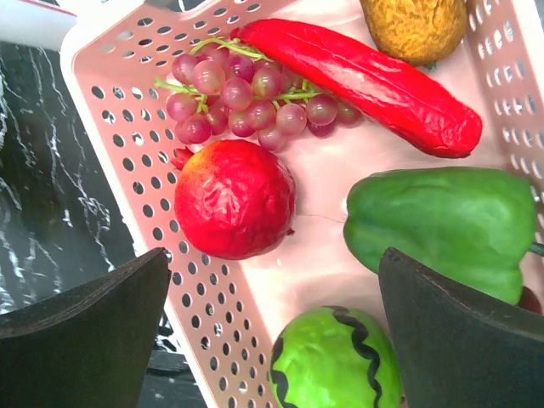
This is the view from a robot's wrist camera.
Depth-wise, which is further back, pixel 42,241 or pixel 133,34?
Answer: Pixel 42,241.
From pixel 223,297, how far is pixel 325,266? Report lengths in inches.
Answer: 3.0 in.
I'd like the distance from the camera to pixel 447,248. Report lengths in inches.
Answer: 6.5 in.
Does pixel 507,16 appear closer to the camera than pixel 53,256 in this picture?
Answer: Yes.
